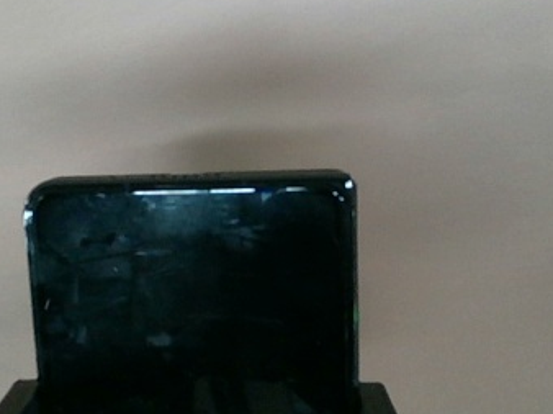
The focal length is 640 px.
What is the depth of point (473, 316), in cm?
25.5
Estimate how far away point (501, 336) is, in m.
0.26
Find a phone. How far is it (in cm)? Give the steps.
Pixel: (195, 298)
Opposite edges: (39, 367), (355, 360)
Span in pixels = √((355 - 39)² + (367 - 360)²) = 316 px
Physical span ≈ 6.7 cm
Depth = focal length × physical span / span in pixels = 640 × 6.7 / 316 = 13.6 cm
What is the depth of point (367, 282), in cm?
25.3
